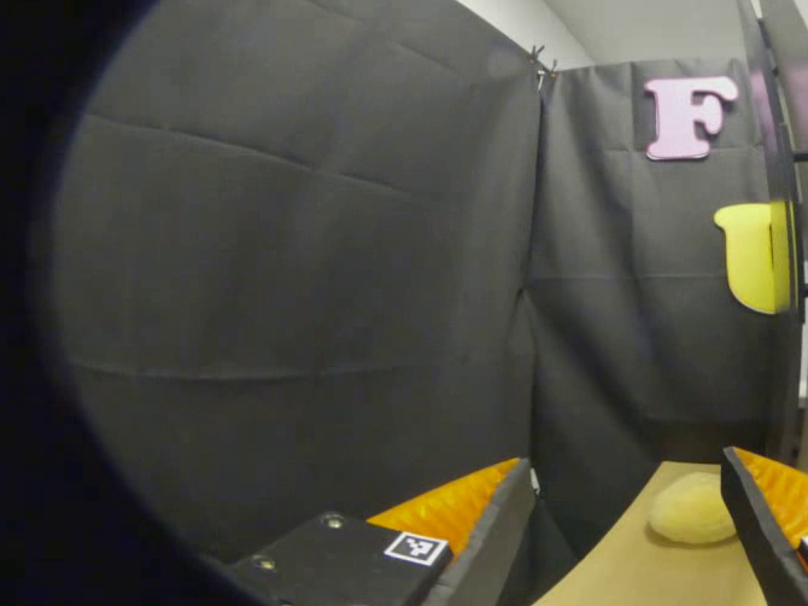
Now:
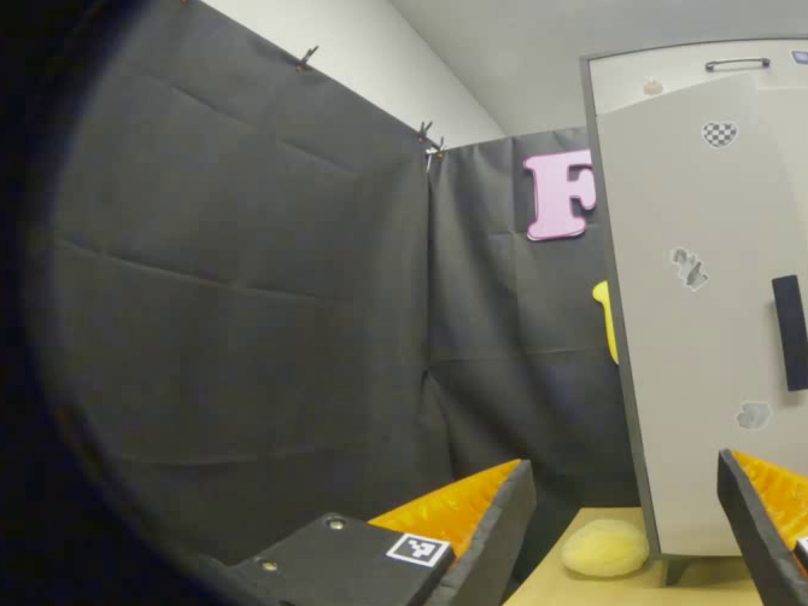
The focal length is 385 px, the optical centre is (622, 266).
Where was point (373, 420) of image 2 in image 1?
[455, 335]
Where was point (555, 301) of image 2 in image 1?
[672, 223]
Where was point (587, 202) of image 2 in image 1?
[712, 126]
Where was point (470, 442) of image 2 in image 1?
[557, 372]
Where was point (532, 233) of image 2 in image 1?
[652, 152]
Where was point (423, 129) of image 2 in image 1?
[535, 52]
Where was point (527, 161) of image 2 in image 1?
[648, 83]
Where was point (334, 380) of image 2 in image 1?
[419, 286]
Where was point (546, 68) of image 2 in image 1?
[653, 12]
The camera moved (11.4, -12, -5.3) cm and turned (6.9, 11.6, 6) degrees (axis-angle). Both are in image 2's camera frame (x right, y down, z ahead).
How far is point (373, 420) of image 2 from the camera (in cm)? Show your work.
Match in image 1: (455, 335)
Lens distortion: too large to triangulate
Estimated depth ≈ 75.4 cm
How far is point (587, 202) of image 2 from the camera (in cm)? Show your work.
Match in image 1: (712, 126)
Lens distortion: too large to triangulate
Estimated depth ≈ 119.4 cm
